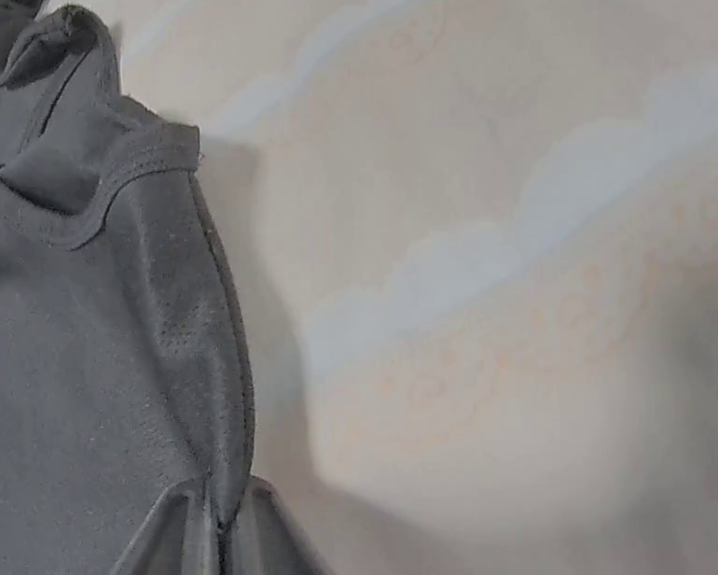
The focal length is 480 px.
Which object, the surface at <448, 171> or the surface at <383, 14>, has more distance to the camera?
It's the surface at <383, 14>.
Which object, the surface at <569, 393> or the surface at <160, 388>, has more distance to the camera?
It's the surface at <160, 388>.
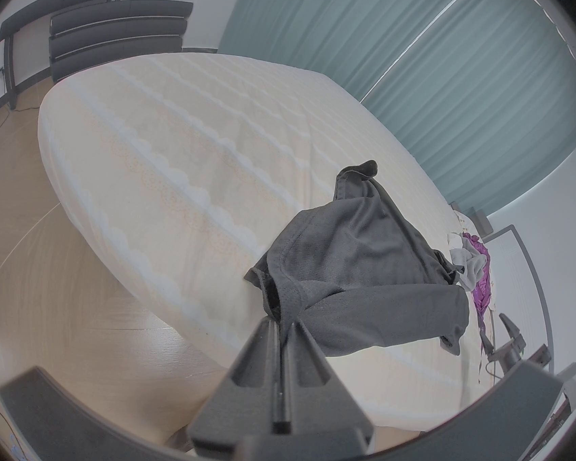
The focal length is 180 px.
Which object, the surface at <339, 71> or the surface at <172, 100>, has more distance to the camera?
It's the surface at <339, 71>.
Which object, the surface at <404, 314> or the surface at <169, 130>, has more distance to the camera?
It's the surface at <404, 314>.
